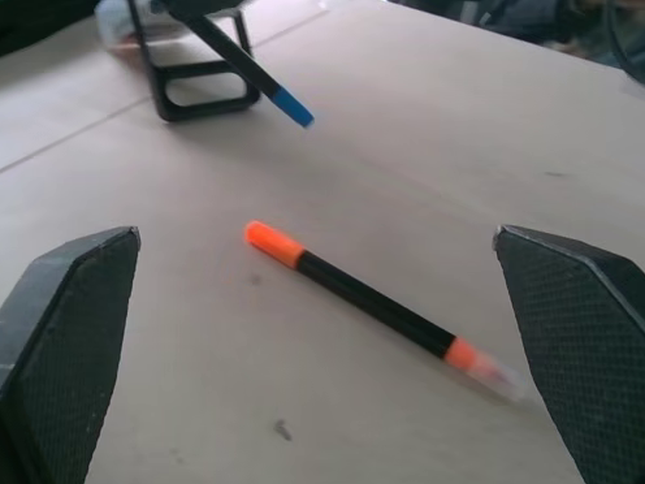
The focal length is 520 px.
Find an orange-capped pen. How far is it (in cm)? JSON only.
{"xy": [445, 345], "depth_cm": 21.3}
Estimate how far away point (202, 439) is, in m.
0.17
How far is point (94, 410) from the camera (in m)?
0.07
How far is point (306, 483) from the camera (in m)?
0.17
